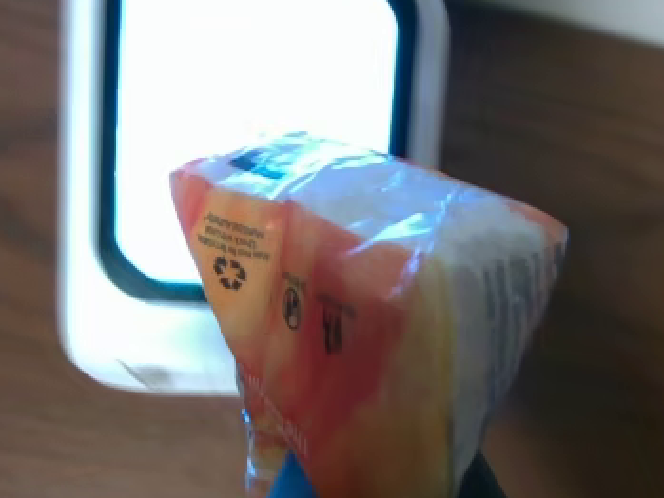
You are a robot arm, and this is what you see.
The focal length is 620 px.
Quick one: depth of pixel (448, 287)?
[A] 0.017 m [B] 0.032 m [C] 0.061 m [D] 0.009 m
[C]
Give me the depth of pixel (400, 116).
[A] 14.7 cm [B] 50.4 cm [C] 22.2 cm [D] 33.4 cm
[A]
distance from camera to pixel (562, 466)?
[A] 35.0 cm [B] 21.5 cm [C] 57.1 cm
[B]
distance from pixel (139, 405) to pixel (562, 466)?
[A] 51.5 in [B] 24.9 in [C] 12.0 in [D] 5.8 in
[D]
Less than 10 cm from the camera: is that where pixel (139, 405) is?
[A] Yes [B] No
[B]
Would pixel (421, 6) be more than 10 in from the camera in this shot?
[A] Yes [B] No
[B]
